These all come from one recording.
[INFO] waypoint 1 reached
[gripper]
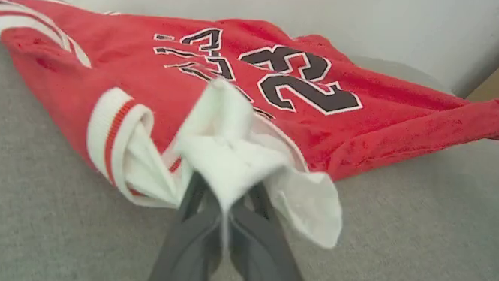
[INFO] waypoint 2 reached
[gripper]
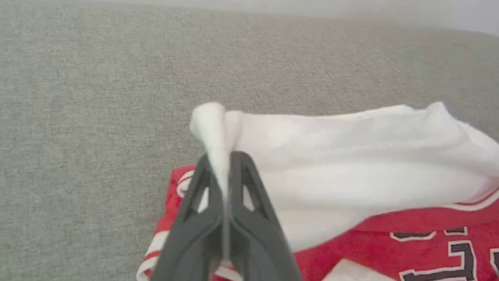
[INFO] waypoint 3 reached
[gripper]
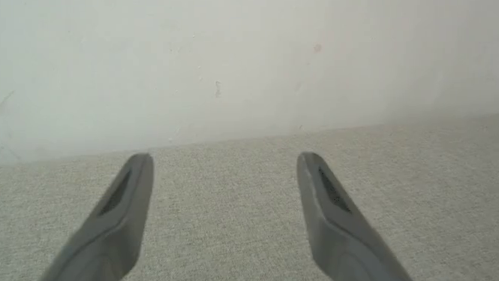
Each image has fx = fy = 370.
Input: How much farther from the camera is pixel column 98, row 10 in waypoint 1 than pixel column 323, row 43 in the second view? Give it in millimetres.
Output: 102mm
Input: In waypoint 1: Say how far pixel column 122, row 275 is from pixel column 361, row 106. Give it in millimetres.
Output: 245mm
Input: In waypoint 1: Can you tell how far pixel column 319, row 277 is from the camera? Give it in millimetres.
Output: 204mm
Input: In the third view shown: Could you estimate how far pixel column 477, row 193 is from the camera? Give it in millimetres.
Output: 258mm
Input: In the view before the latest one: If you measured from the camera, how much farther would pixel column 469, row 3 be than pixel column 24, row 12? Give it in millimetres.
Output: 406mm
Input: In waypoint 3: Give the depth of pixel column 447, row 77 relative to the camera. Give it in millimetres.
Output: 534mm
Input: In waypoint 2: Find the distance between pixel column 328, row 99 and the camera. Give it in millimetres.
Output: 287mm
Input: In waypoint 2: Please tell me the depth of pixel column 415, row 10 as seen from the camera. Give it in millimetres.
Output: 645mm
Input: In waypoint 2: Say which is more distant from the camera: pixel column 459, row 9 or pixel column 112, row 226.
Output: Pixel column 459, row 9
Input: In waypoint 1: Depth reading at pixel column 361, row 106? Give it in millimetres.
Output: 330mm
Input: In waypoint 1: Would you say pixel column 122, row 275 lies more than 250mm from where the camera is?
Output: No
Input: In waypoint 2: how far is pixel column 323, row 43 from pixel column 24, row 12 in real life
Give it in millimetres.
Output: 251mm
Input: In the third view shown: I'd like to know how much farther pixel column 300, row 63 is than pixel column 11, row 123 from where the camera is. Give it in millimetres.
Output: 64mm
